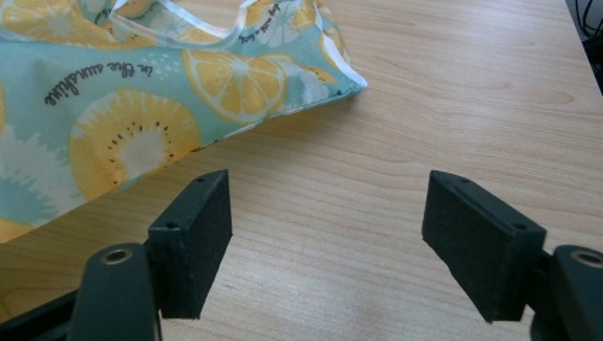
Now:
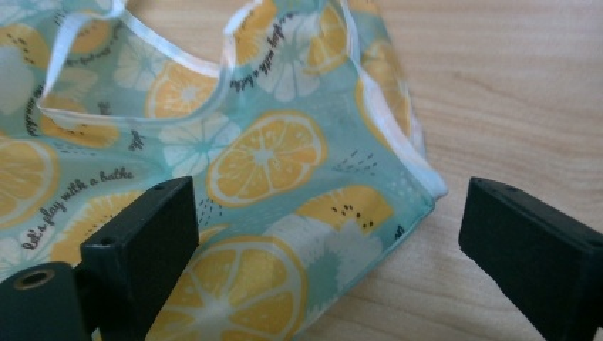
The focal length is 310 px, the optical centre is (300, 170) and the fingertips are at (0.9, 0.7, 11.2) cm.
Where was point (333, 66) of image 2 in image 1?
[308, 25]
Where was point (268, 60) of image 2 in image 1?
[266, 23]
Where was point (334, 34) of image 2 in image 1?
[310, 12]
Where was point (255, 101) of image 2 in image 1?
[254, 49]
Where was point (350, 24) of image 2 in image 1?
[318, 14]
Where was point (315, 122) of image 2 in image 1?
[292, 58]
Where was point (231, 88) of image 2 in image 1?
[238, 40]
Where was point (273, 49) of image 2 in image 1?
[271, 16]
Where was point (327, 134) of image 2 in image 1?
[300, 62]
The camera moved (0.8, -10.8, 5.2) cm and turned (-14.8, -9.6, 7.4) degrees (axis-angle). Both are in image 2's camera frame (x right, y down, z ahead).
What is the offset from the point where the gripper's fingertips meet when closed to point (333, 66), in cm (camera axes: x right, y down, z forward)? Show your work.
Match in image 1: (308, 25)
Lens distortion: small
With the camera's turn undone = (308, 25) rotated by (14.8, 9.6, -7.4) degrees = (339, -96)
Parallax in y = -96 - 66 = -162 px
Pixels from centre = -96 - 170 = -266 px
Depth = (focal length × move down - pixels from centre × move ahead) / parallax = (310 × (-10.8) - (-266) × 5.2) / (-162) = (-3348 - (-1383.2)) / (-162) = -1964.8 / (-162) = 12.1 cm
Right of the camera = (x - centre x) × depth / focal length = (333 - 300) × 12.1 / 310 = 1.3 cm
Down from the camera = (y - centre y) × depth / focal length = (66 - 170) × 12.1 / 310 = -4.1 cm
Offset = (right, down, depth) - fingertips = (1.3, -4.1, 12.1) - (0.9, 0.7, 11.2) = (0.4, -4.8, 0.9) cm
Would closing now pinch that exact spot? no
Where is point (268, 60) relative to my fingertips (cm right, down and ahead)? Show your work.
Match in image 1: (266, 23)
Lens distortion: small
With the camera's turn undone = (266, 23) rotated by (14.8, 9.6, -7.4) degrees = (289, -86)
Parallax in y = -86 - 60 = -146 px
Pixels from centre = -86 - 170 = -256 px
Depth = (focal length × move down - pixels from centre × move ahead) / parallax = (310 × (-10.8) - (-256) × 5.2) / (-146) = (-3348 - (-1331.2)) / (-146) = -2016.8 / (-146) = 13.8 cm
Right of the camera = (x - centre x) × depth / focal length = (268 - 300) × 13.8 / 310 = -1.4 cm
Down from the camera = (y - centre y) × depth / focal length = (60 - 170) × 13.8 / 310 = -4.9 cm
Offset = (right, down, depth) - fingertips = (-1.4, -4.9, 13.8) - (0.9, 0.7, 11.2) = (-2.3, -5.6, 2.6) cm
Would closing now pinch that exact spot? no
